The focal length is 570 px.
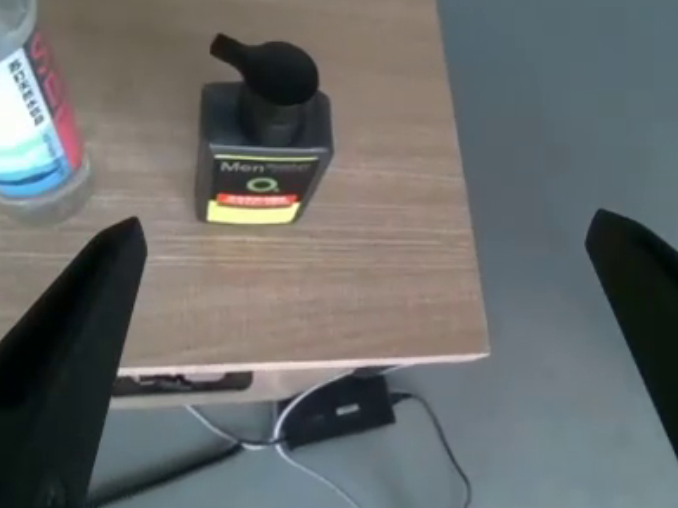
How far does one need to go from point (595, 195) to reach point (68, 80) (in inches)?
51.72

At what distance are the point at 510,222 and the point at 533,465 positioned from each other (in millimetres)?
526

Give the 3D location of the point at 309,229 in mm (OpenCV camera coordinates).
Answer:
(-20, -16, 370)

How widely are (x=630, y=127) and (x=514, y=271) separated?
0.56m

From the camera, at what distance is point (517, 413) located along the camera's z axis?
3.860 ft

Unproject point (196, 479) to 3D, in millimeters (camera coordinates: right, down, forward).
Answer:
(-252, 399, 983)

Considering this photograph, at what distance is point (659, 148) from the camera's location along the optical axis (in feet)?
4.89

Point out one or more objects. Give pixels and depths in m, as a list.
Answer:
- black pump bottle (260,158): 0.269 m

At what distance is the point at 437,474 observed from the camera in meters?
1.10

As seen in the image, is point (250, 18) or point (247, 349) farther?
point (250, 18)

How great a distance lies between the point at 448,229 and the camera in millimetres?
398

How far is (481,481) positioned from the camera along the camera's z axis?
112.4cm

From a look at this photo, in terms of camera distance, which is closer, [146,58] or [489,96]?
[146,58]

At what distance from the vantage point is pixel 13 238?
31.8 centimetres

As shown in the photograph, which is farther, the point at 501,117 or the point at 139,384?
the point at 501,117

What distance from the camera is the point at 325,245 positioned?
370 mm

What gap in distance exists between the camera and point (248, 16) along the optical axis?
40.2 centimetres

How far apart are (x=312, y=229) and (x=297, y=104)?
14.2 centimetres
